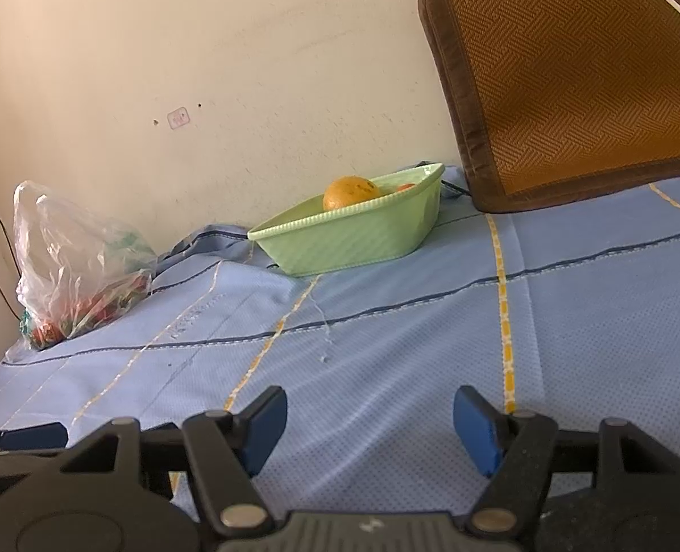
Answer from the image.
From the camera's point of view, is the spot at pixel (465, 316) or the brown woven mat at (584, 72) farther away? (Use "NOT_FOUND" if it's out of view.)

The brown woven mat at (584, 72)

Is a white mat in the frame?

No

